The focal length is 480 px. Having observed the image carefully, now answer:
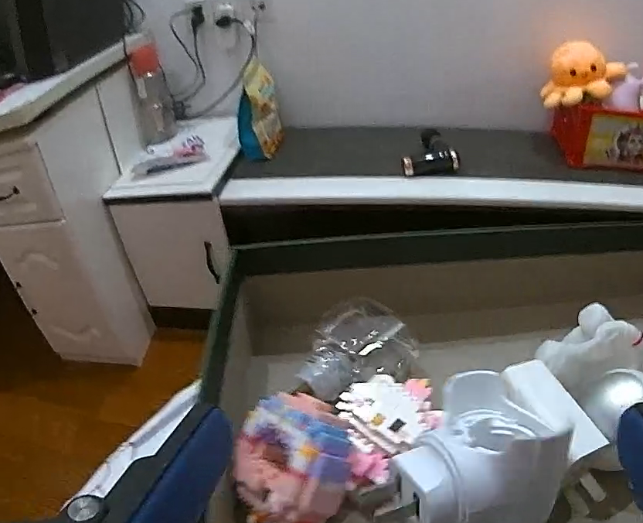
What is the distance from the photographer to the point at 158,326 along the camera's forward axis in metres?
1.319

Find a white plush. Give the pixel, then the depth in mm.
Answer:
[594, 342], 170 mm

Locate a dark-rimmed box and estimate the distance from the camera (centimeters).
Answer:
[221,319], 20.8 centimeters

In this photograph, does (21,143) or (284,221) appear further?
(284,221)

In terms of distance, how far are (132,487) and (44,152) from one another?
966 millimetres

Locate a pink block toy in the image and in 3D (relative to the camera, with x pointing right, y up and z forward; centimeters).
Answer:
(289,458), at (-1.4, -7.1, 16.5)

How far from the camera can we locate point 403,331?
0.228 metres

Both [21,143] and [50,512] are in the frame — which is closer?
[21,143]

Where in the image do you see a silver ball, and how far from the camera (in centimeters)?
(621, 392), 15.4 centimeters

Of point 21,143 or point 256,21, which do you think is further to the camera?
point 256,21

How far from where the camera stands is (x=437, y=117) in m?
1.211

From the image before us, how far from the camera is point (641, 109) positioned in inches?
37.26

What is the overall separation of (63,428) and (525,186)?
128.0cm

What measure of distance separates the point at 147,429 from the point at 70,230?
2.834 ft

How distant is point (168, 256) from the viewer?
3.742 ft

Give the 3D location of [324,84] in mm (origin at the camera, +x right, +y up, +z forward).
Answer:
(-4, 465, 1206)

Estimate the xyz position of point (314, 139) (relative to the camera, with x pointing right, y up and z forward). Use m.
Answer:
(-0.023, 0.312, 1.207)

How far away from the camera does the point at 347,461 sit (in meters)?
0.164

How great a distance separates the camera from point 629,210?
0.869 metres

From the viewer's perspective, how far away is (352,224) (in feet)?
3.314

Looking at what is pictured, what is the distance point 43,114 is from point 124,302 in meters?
0.519
